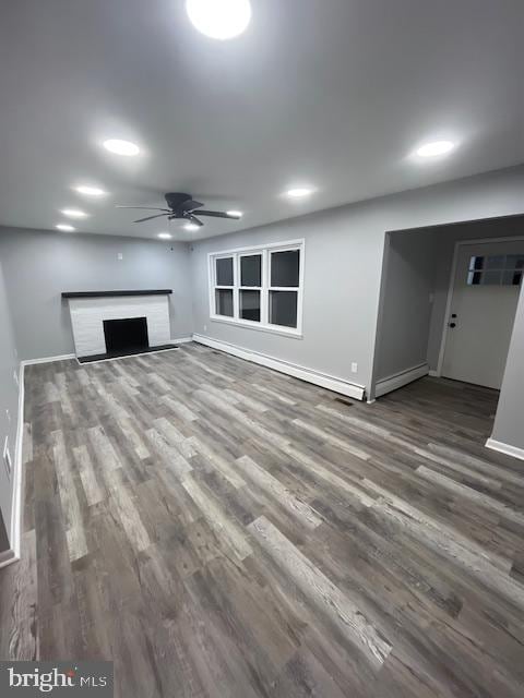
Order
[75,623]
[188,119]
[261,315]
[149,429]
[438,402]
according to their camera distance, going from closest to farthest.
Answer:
[75,623]
[188,119]
[149,429]
[438,402]
[261,315]

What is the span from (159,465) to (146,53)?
252 cm

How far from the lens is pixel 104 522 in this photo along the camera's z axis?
178 cm

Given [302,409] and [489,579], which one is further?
[302,409]

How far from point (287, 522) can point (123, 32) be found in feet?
8.21

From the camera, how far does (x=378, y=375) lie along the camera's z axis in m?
3.65

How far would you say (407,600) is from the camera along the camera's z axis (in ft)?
4.46

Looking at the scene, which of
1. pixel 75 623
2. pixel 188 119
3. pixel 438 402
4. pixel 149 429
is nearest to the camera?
pixel 75 623

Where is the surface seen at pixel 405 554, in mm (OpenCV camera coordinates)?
(824, 1181, 1590)

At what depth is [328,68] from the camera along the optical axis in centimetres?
119

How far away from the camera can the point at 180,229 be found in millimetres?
4781

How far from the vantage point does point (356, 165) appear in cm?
221

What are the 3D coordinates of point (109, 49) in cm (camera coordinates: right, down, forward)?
(-60, -119, 110)

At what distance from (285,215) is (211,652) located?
4253 millimetres

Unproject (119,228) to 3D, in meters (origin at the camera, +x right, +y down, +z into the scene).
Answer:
(-2.44, -2.07, 4.75)

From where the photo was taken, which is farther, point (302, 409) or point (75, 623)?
point (302, 409)

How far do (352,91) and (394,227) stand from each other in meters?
1.93

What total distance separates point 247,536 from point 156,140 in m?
2.59

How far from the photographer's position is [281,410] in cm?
332

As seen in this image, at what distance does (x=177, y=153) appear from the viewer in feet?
6.56

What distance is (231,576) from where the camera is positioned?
1.46 meters

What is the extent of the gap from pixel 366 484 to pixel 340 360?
1.92 m

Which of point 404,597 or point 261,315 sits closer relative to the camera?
point 404,597
